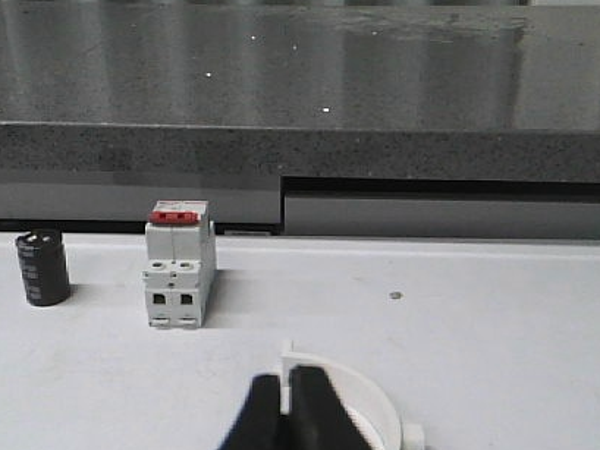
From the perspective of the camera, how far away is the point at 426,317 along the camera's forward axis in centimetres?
48.4

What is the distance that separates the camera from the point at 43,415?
39.3 cm

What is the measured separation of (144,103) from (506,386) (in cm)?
35.7

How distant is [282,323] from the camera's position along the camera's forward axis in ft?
1.560

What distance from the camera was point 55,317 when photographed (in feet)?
1.574

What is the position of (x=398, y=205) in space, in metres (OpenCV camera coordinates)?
(0.078, -0.015, 0.577)

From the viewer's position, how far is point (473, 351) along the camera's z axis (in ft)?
1.479

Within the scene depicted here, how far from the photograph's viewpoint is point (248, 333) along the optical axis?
46.4cm

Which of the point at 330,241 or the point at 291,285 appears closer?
the point at 291,285

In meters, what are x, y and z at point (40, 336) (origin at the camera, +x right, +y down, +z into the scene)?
(-0.166, 0.071, 0.460)

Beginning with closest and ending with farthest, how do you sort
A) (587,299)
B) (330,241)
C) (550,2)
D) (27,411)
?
(27,411)
(587,299)
(330,241)
(550,2)

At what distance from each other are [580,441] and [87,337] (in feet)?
0.967

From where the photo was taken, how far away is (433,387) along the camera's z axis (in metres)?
0.418

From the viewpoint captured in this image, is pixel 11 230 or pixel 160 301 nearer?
pixel 160 301

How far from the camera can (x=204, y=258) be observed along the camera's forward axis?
1.566ft

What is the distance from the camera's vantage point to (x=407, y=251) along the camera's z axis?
568 mm

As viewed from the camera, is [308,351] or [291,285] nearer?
[308,351]

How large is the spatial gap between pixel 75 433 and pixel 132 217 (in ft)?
0.773

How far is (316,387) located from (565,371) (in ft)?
1.205

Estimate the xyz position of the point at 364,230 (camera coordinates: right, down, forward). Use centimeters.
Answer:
(5.2, 0.5, 58.7)

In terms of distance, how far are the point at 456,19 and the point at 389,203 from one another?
18.51 inches

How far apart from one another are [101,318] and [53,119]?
0.556 feet

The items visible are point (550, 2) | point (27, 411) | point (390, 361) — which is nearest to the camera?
point (27, 411)
